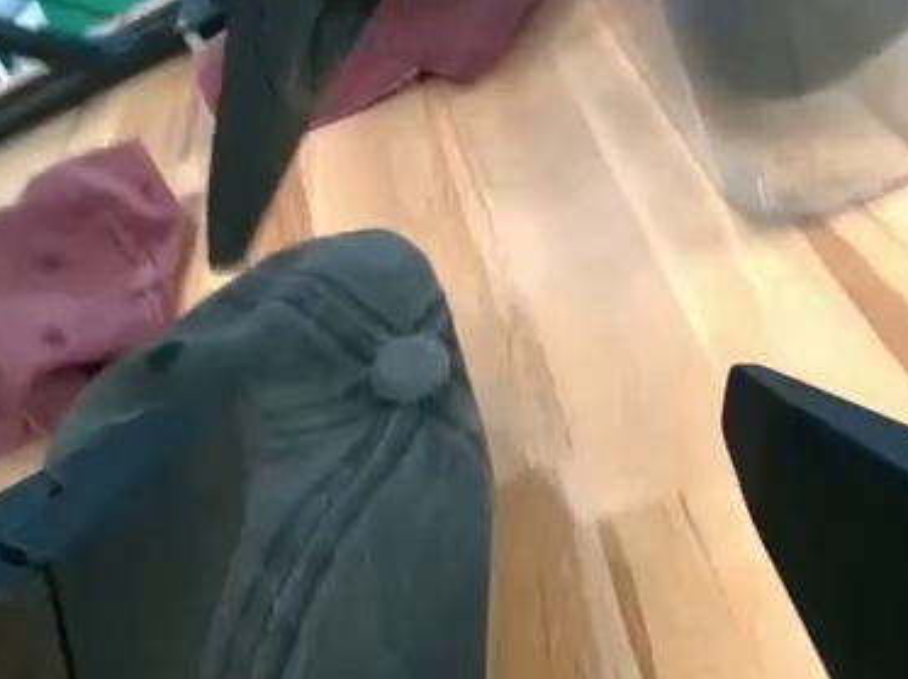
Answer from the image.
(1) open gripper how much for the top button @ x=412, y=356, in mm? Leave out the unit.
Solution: 16
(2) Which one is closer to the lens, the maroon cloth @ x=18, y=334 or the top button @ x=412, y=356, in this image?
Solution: top button
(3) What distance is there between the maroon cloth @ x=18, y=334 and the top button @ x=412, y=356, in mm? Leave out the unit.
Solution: 221
